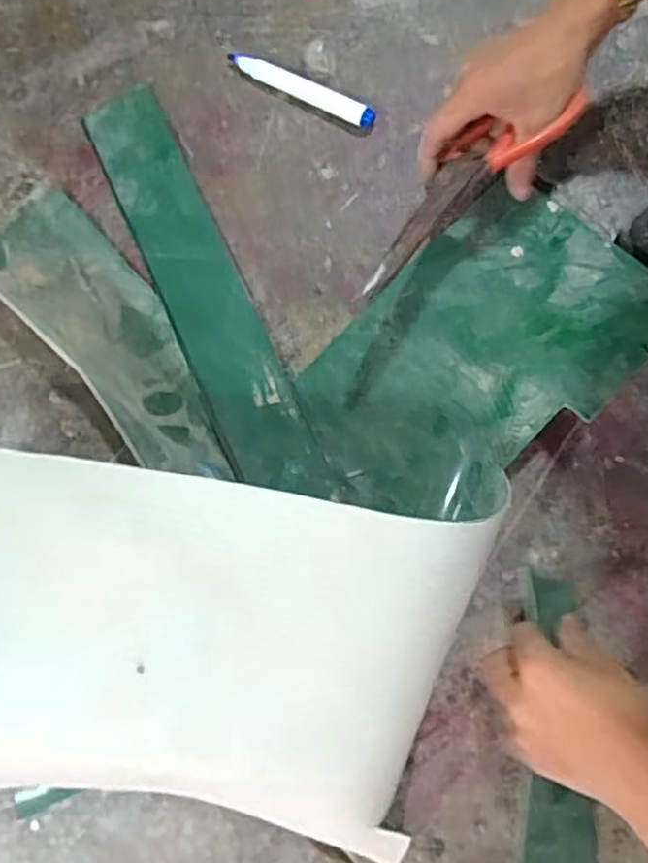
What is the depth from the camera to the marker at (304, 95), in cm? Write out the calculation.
Edge pixels: (228, 57), (374, 123)
Real span across the line of sight: about 13.1 cm
Span in pixels = sqrt((374 - 228)^2 + (123 - 57)^2) = 160 px
Focal length: about 670 px
Distance = focal length * real span / span in pixels = 670 * 13.1 / 160 = 54.9 cm
